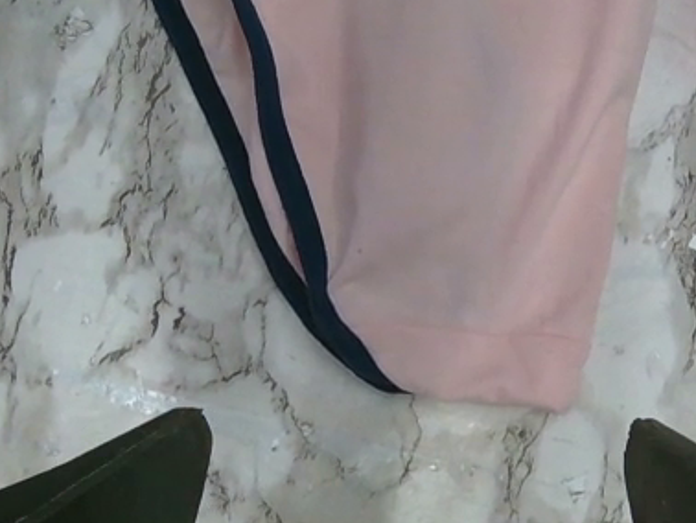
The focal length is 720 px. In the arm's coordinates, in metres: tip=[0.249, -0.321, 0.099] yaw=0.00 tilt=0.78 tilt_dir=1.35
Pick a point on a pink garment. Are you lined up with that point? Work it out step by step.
Pink garment: at (457, 35)
Going straight down, the gripper lands at: (366, 378)
Gap right in the image ~ 0.029 m
Gap up in the image ~ 0.104 m
Image right, in the arm's axes = (cos(yaw), sin(yaw)) = (cos(0.00), sin(0.00)) = (1.000, 0.000)
Image up, in the arm's axes = (-sin(yaw), cos(yaw)) = (0.000, 1.000)
Move = gap right * image right + gap up * image up = 0.029 * (1.000, 0.000) + 0.104 * (0.000, 1.000) = (0.029, 0.104) m
Target = tip + move = (0.249, -0.321) + (0.029, 0.104) = (0.278, -0.217) m
Distance to move = sqrt(0.029**2 + 0.104**2) = 0.108 m
Lined up (within 0.02 m)? 0.108 >= 0.02, so no
